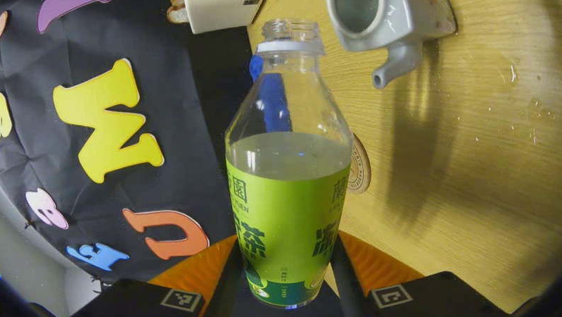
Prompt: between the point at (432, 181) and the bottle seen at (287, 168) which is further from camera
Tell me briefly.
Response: The point at (432, 181) is the more distant one.

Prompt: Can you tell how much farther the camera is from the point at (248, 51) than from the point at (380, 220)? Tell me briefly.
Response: Just about 25 cm.

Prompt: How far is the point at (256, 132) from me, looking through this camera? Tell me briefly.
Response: 9 cm from the camera.

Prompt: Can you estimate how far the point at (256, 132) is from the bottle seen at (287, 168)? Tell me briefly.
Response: approx 2 cm

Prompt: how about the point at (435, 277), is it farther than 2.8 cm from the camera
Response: yes

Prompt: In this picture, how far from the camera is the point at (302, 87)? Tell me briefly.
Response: Somewhere near 9 cm.

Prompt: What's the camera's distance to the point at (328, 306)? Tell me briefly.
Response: I'd estimate 70 cm.

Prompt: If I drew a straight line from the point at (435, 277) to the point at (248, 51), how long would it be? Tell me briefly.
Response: Around 60 cm.

